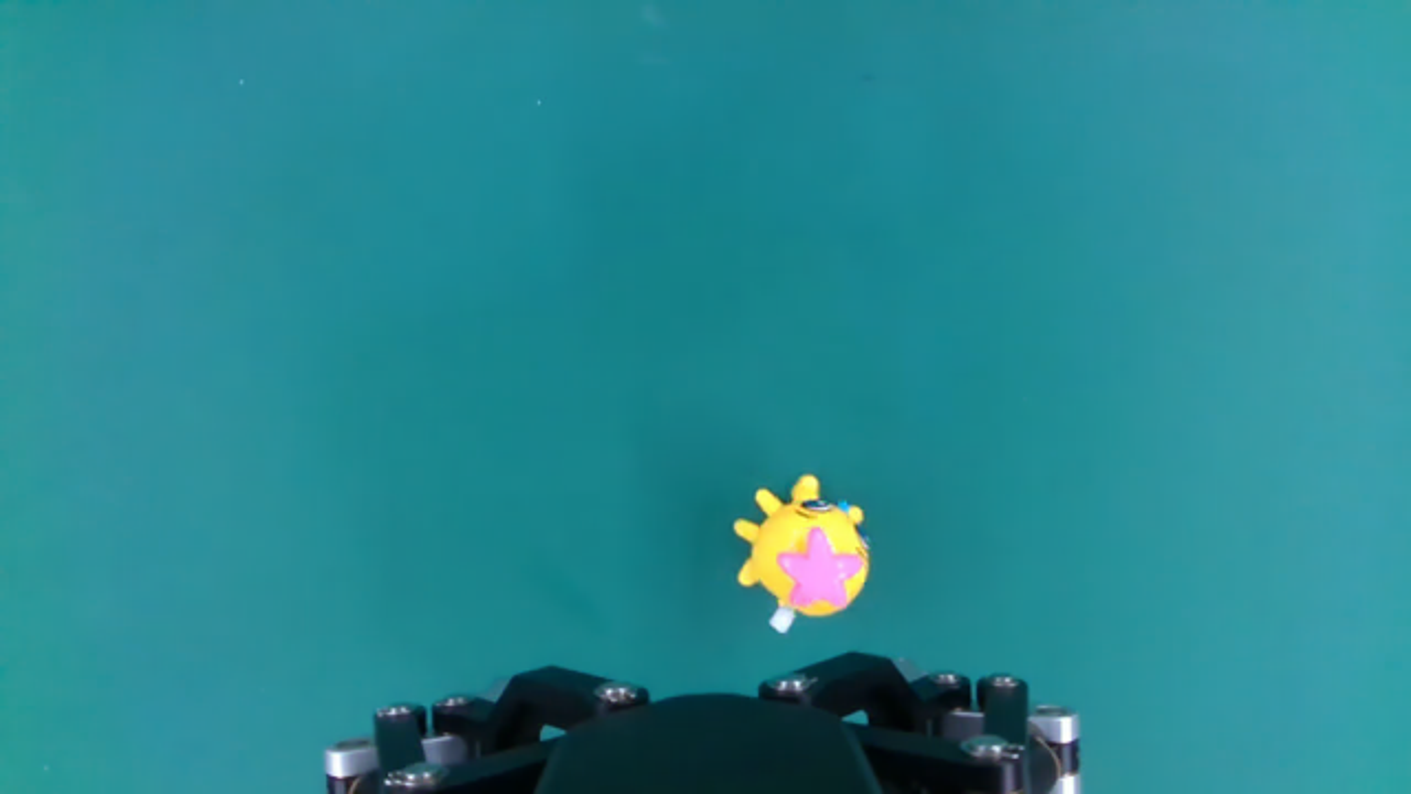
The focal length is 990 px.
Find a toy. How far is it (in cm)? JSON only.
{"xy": [810, 554], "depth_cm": 41.4}
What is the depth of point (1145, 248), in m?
0.451
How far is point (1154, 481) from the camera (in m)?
0.454
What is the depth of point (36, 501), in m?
0.447
